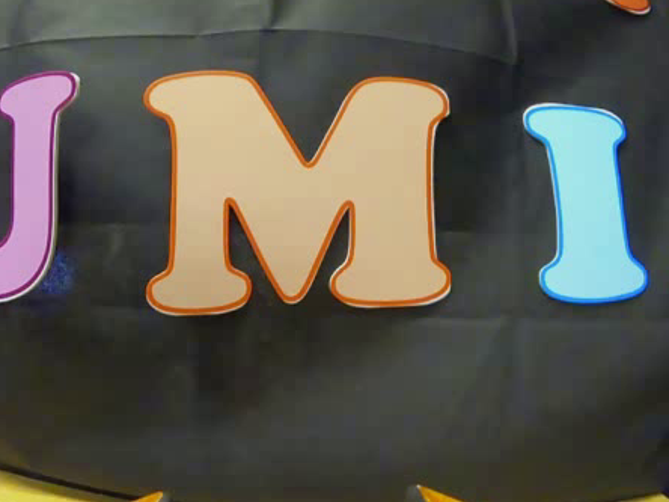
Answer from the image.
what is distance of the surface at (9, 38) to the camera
It's 51.3 cm away.
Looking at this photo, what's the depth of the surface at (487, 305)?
I'd say 56.8 cm.
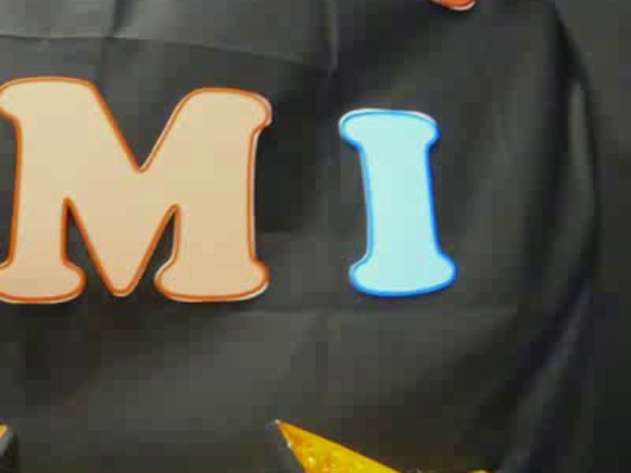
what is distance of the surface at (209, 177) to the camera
It's 65.1 cm away.
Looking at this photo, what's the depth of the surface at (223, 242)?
I'd say 65.3 cm.
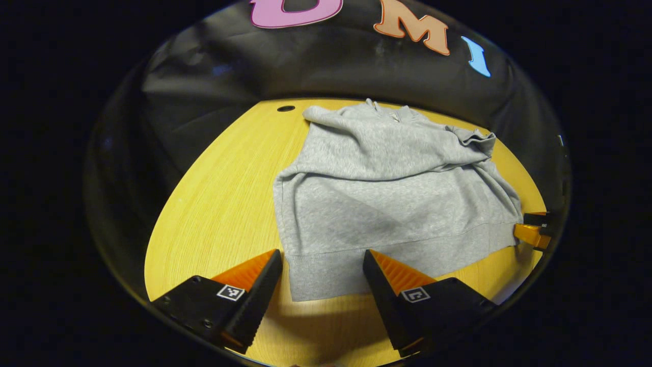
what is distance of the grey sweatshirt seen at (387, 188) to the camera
It's 19.8 cm away.
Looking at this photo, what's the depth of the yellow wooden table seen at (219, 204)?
I'd say 18.7 cm.
